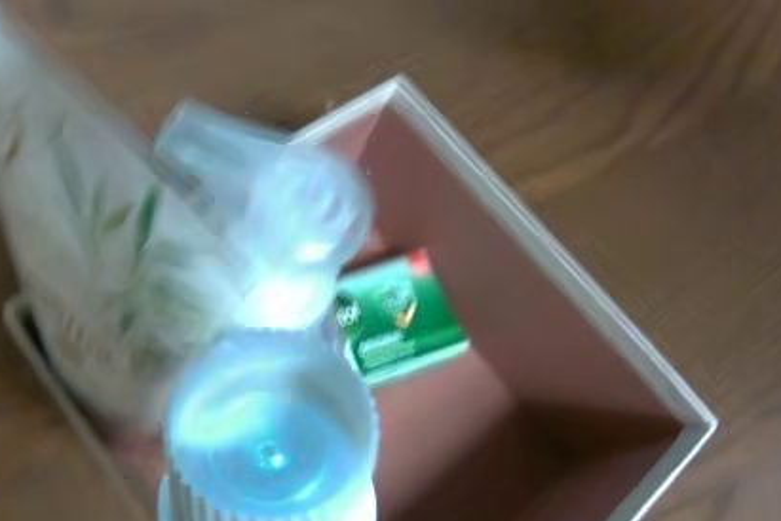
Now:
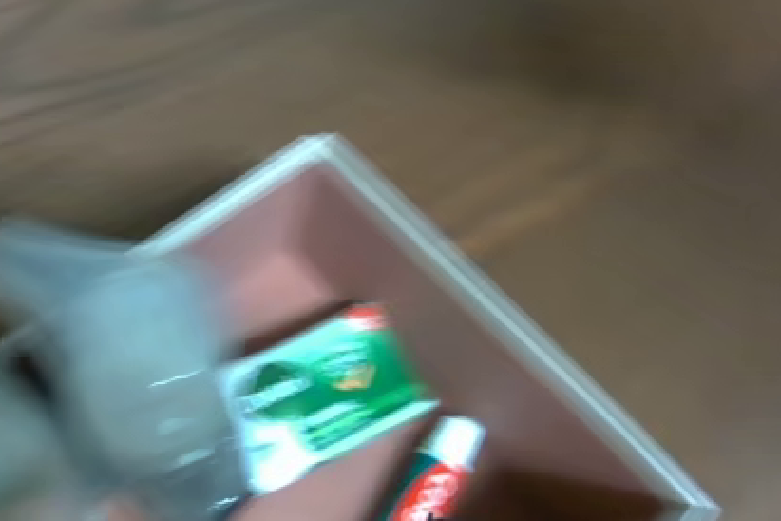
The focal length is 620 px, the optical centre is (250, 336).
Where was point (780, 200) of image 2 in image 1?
out of view
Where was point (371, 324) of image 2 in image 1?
[416, 269]
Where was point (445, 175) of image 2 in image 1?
[482, 140]
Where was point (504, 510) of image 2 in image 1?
[523, 443]
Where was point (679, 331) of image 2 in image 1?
[685, 298]
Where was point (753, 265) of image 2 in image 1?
[754, 243]
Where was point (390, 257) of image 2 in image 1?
[445, 203]
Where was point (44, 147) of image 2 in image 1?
[111, 84]
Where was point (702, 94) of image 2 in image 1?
[720, 83]
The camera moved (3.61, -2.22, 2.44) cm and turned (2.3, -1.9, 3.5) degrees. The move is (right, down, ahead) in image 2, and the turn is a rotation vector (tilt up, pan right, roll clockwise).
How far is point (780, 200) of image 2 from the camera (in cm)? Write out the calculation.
Match in image 1: out of view, so can't triangulate
Depth by eye ≈ 37.0 cm
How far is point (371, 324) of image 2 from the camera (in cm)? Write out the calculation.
Match in image 1: (416, 269)
Lens distortion: small
Without the rotation = (416, 269) rotated by (-2.3, 1.9, -3.5) degrees = (434, 283)
Shift in x = 434 - 371 = 63 px
Pixels from centre = 434 - 250 = 184 px
Depth = (focal length × move right - pixels from centre × move ahead) / shift = (620 × 3.61 - 184 × 2.44) / 63 = (2238.2 - 448.96) / 63 = 1789.24 / 63 = 28.4 cm
